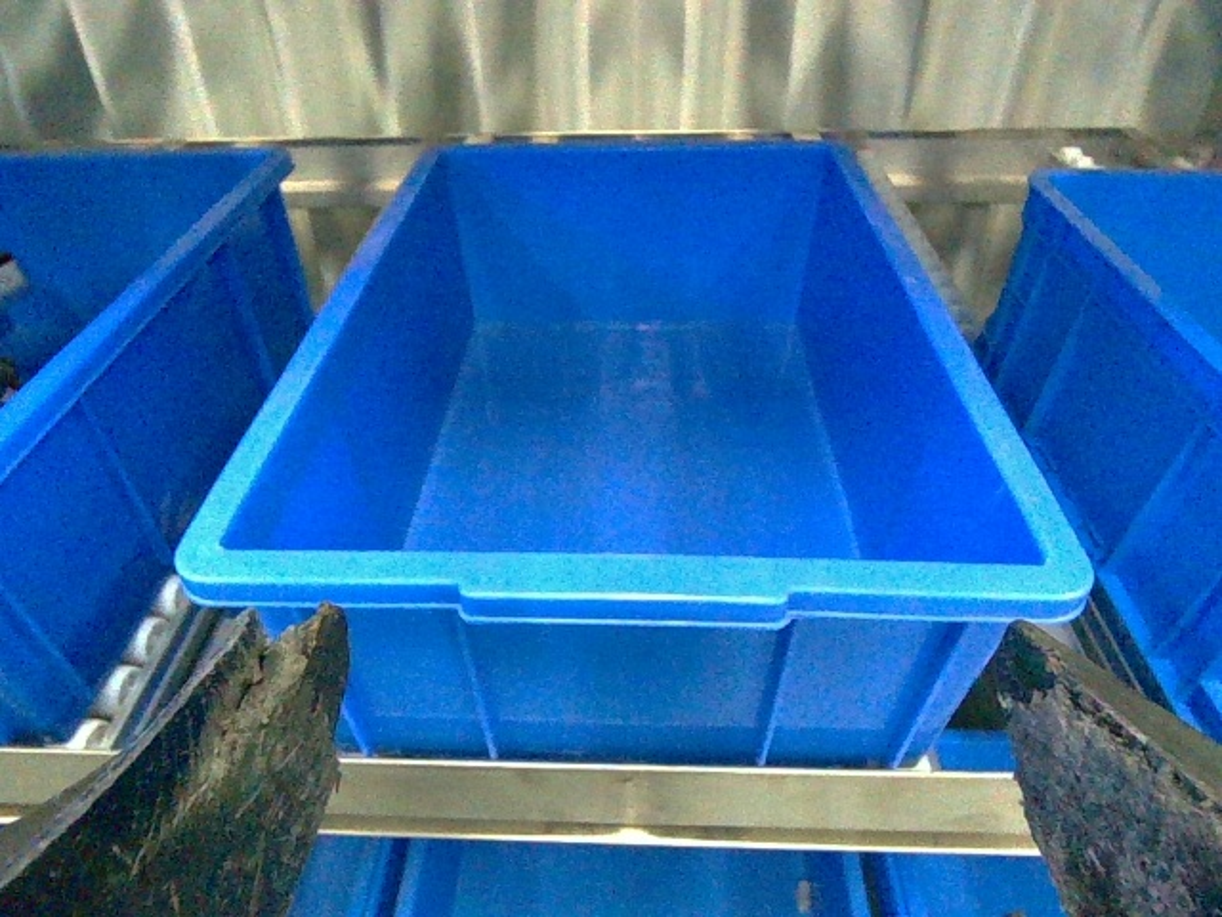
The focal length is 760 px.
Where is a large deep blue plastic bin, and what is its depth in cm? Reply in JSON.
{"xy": [646, 463], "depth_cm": 59.4}
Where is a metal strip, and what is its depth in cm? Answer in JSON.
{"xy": [913, 822], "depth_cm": 37.1}
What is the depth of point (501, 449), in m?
0.611
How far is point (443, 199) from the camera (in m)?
0.659
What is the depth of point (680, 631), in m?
0.302
